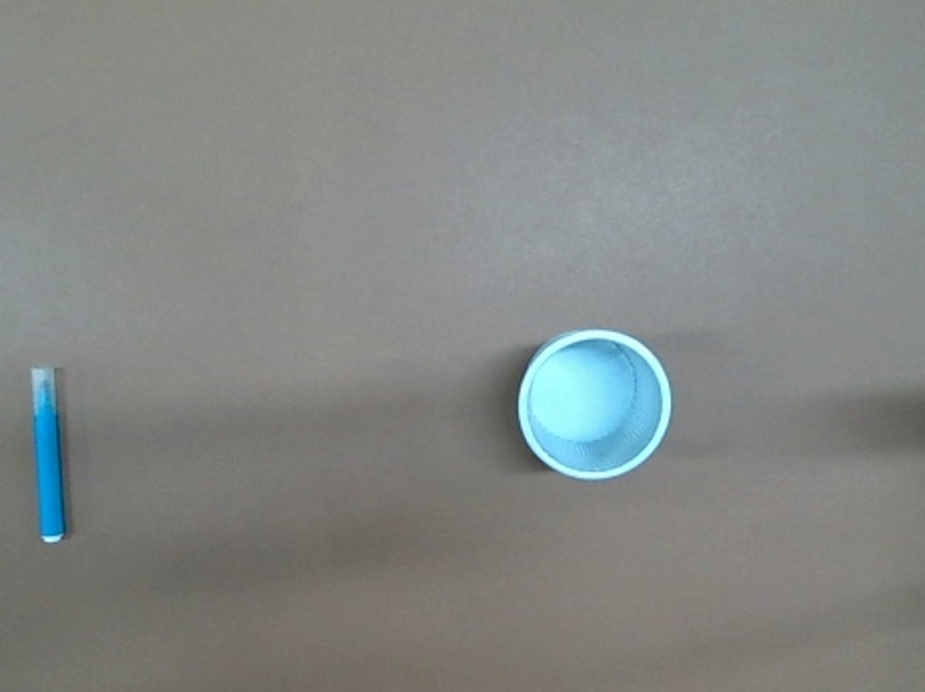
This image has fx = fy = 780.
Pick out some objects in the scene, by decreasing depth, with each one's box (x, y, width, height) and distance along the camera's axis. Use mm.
1. blue marker: [32, 368, 34, 174]; 563 mm
2. light blue cup: [519, 330, 154, 150]; 552 mm

